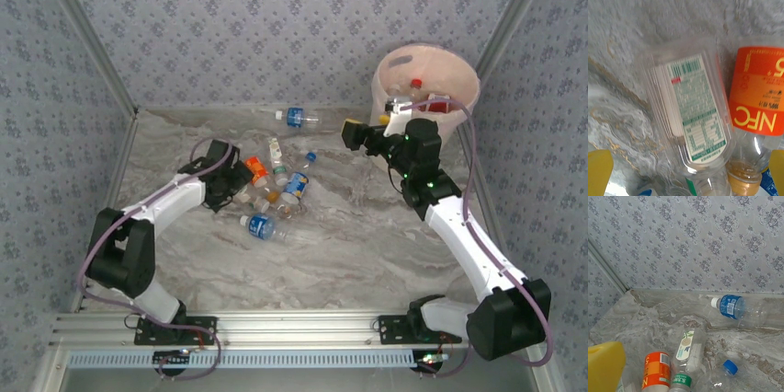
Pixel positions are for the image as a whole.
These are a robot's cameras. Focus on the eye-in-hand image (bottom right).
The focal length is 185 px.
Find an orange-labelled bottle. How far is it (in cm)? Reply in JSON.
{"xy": [656, 370], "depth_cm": 40.6}
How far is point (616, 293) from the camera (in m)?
0.87
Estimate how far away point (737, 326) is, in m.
0.50
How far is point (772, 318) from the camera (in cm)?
48.9
